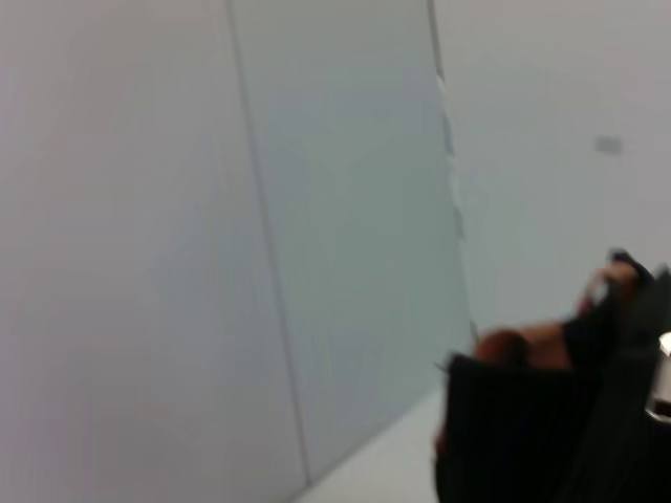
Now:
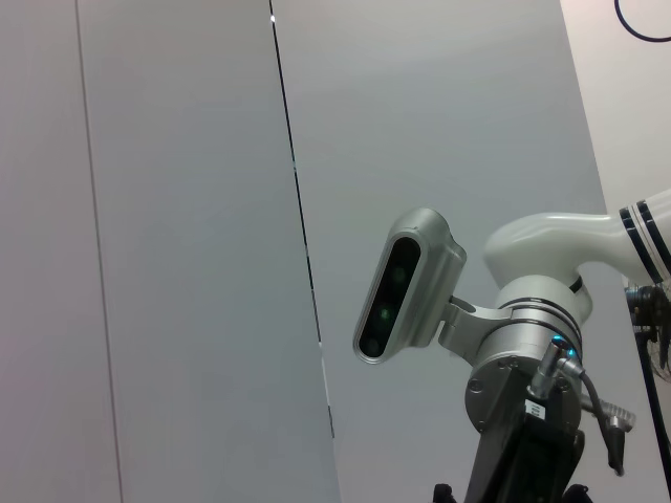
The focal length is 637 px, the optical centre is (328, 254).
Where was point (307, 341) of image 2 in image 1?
[438, 138]
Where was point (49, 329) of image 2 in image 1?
[196, 108]
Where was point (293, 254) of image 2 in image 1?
[424, 42]
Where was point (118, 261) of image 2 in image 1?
[253, 42]
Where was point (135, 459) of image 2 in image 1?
[281, 239]
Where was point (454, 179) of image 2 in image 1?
out of view
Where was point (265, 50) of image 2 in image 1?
out of view
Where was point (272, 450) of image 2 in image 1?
[403, 242]
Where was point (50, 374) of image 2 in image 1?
[201, 153]
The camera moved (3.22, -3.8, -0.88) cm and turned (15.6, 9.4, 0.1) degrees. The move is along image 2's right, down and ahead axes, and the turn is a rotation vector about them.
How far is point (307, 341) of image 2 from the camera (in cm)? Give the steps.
Same point in image 1: (438, 138)
Lens distortion: small
Without the rotation = (438, 138) rotated by (-15.6, -9.4, -0.1) degrees = (331, 314)
Shift in y = 314 − 341 = -27 px
Pixels from centre = 314 − 254 = 60 px
Depth = (focal length × move down − pixels from centre × move ahead) / shift = (637 × (-3.8) − 60 × (-0.88)) / (-27) = (-2420.6 − (-52.8)) / (-27) = -2367.8 / (-27) = 87.7 cm
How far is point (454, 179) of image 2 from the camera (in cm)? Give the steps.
Same point in image 1: out of view, so can't triangulate
Depth ≈ 86.4 cm
